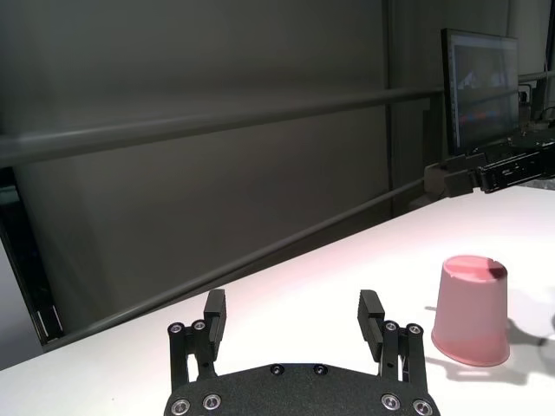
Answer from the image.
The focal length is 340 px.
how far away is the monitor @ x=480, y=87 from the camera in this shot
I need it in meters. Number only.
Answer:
1.143
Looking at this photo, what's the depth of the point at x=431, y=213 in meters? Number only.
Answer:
0.687
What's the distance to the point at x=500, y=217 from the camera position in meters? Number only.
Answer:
0.626
